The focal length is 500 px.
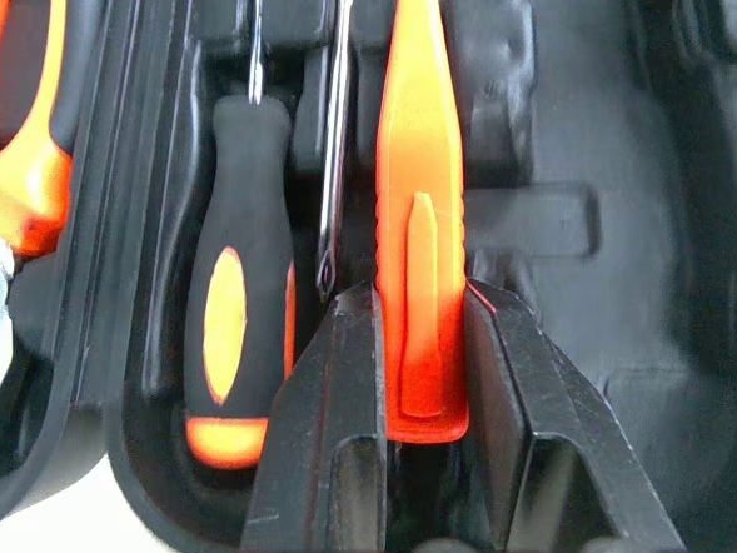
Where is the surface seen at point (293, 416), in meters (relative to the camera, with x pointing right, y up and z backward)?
(-0.010, -0.018, -0.064)

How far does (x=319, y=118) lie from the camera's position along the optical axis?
0.109 metres

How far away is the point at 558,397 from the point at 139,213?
8.8cm

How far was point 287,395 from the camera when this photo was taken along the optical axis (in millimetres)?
67

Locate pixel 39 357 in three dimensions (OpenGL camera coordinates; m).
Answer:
(-0.073, -0.018, -0.108)

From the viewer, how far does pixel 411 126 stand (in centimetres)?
9.4

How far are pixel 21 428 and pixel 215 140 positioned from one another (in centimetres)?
7.7

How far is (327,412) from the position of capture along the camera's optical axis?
62 millimetres

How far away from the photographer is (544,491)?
61mm

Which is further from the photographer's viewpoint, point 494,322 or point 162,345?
point 162,345

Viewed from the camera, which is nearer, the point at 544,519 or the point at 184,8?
the point at 544,519

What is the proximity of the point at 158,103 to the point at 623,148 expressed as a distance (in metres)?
0.105

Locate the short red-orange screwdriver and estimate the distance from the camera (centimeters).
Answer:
(418, 232), 8.6 centimeters

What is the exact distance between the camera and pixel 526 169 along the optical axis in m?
0.103

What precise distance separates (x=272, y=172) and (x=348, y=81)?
27 mm

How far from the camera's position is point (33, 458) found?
98 millimetres

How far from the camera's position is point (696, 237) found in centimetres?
10.2

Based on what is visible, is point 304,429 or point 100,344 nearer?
point 304,429
